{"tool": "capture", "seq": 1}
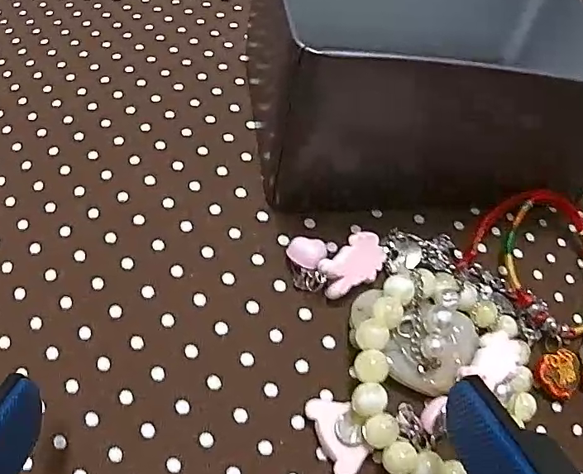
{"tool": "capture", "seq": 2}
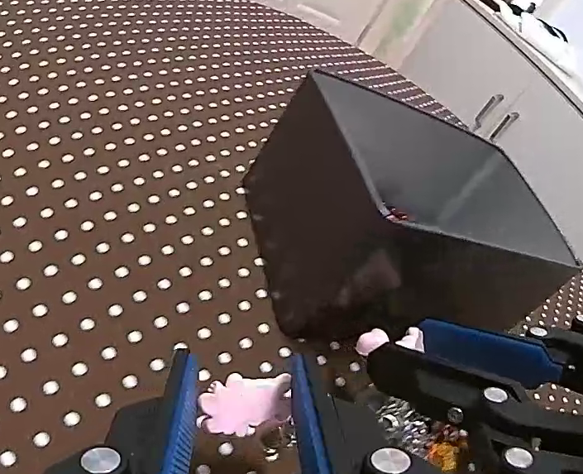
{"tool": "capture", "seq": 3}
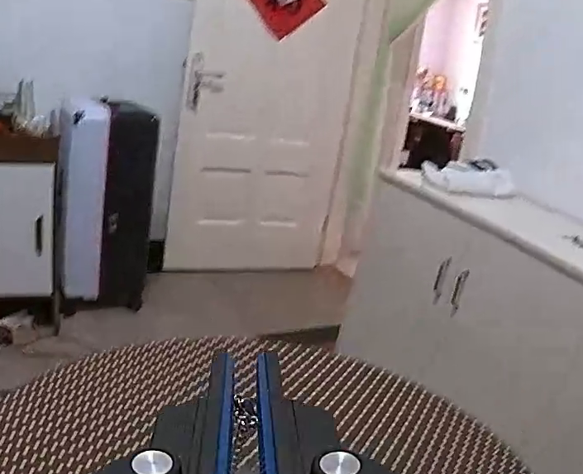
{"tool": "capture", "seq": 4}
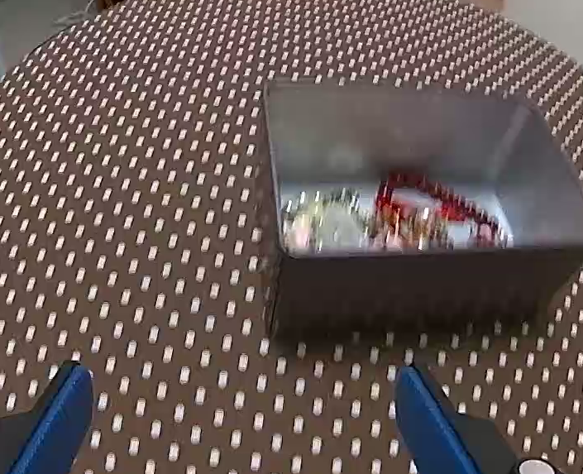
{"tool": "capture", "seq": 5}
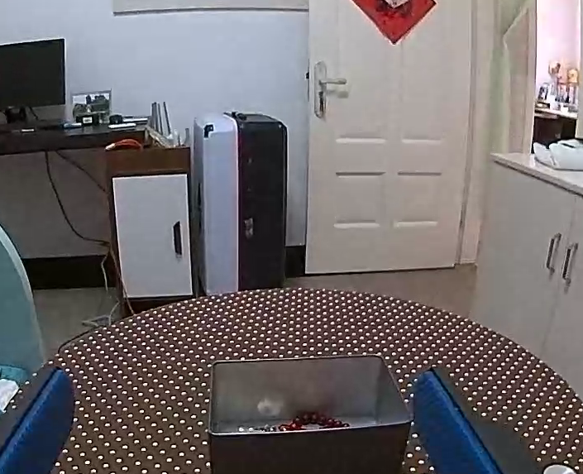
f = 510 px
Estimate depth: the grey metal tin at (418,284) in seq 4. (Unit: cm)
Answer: 20.1
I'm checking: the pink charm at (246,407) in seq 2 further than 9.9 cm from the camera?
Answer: Yes.
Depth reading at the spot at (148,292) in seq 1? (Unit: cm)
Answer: 15.3
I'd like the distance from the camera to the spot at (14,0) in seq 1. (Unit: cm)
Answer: 23.1
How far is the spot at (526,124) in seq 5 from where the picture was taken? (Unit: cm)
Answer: 256.6
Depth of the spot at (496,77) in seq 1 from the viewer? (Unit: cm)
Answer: 13.5
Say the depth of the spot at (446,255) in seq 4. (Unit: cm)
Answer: 18.3
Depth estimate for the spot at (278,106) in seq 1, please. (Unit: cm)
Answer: 14.9
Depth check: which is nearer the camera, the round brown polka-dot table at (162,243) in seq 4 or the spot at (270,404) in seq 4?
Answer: spot at (270,404) in seq 4
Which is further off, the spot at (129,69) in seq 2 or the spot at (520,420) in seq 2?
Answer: spot at (129,69) in seq 2
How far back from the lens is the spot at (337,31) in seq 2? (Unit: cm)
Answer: 234.6
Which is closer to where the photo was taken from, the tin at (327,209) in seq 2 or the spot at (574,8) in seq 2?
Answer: tin at (327,209) in seq 2
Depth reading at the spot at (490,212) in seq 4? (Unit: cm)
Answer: 27.3
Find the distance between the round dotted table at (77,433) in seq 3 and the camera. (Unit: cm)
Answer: 40.9
